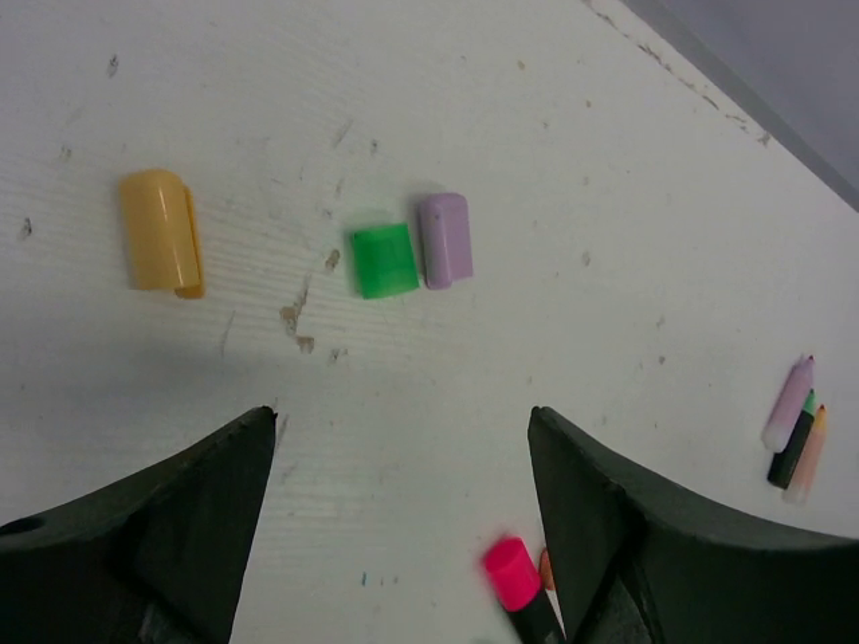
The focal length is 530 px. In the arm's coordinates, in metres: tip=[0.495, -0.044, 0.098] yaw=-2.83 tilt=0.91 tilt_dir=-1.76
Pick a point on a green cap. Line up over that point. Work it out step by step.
Green cap: pixel (385, 267)
Going straight down, the gripper lands at: (304, 368)
Error right in the picture ≈ 0.033 m
Error up in the picture ≈ 0.044 m
Picture right, in the arm's axes = (cos(yaw), sin(yaw)) = (cos(-2.83), sin(-2.83)) = (-0.952, -0.307)
Picture up, in the arm's axes = (-sin(yaw), cos(yaw)) = (0.307, -0.952)
Move = error right · picture right + error up · picture up = 0.033 · (-0.952, -0.307) + 0.044 · (0.307, -0.952) = (-0.018, -0.052) m
Goal = tip + move = (0.495, -0.044) + (-0.018, -0.052) = (0.477, -0.096) m
Distance to move = √((-0.018)² + (-0.052)²) = 0.055 m
Lined up to begin with (within 0.02 m)? 0.055 ≥ 0.02, so no
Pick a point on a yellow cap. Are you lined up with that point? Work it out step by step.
Yellow cap: pixel (156, 200)
Going straight down, the gripper lands at: (304, 368)
Error right in the picture ≈ -0.056 m
Error up in the picture ≈ 0.063 m
Picture right, in the arm's axes = (cos(yaw), sin(yaw)) = (cos(-2.83), sin(-2.83)) = (-0.952, -0.307)
Picture up, in the arm's axes = (-sin(yaw), cos(yaw)) = (0.307, -0.952)
Move = error right · picture right + error up · picture up = -0.056 · (-0.952, -0.307) + 0.063 · (0.307, -0.952) = (0.073, -0.043) m
Goal = tip + move = (0.495, -0.044) + (0.073, -0.043) = (0.568, -0.087) m
Distance to move = √(0.073² + (-0.043)²) = 0.085 m
Lined up (within 0.02 m)? 0.085 ≥ 0.02, so no
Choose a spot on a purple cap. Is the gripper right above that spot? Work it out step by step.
Purple cap: pixel (443, 213)
Going straight down, the gripper lands at: (304, 368)
Error right in the picture ≈ 0.060 m
Error up in the picture ≈ 0.068 m
Picture right, in the arm's axes = (cos(yaw), sin(yaw)) = (cos(-2.83), sin(-2.83)) = (-0.952, -0.307)
Picture up, in the arm's axes = (-sin(yaw), cos(yaw)) = (0.307, -0.952)
Move = error right · picture right + error up · picture up = 0.060 · (-0.952, -0.307) + 0.068 · (0.307, -0.952) = (-0.036, -0.083) m
Goal = tip + move = (0.495, -0.044) + (-0.036, -0.083) = (0.459, -0.127) m
Distance to move = √((-0.036)² + (-0.083)²) = 0.090 m
Lined up (within 0.02 m)? 0.090 ≥ 0.02, so no
